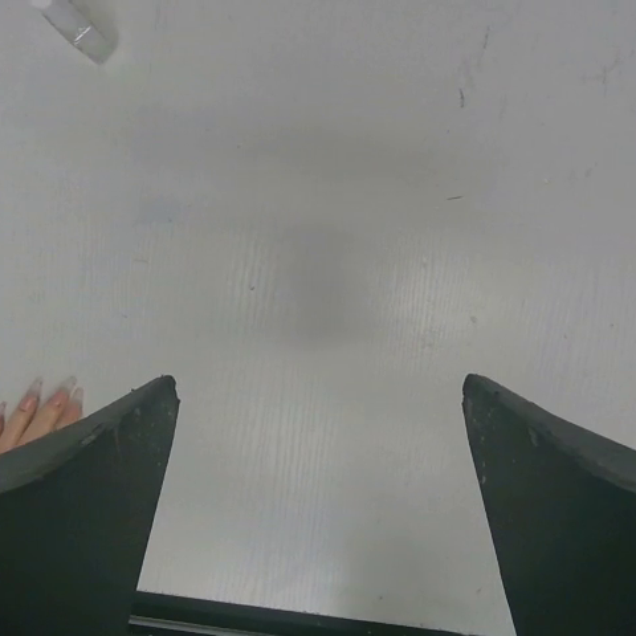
Aligning the TCP with the small bottle at (73, 25) requires a shift to the left.
Counting only the direction the gripper points, the small bottle at (73, 25) is ahead of the jaw tips by 300 mm.
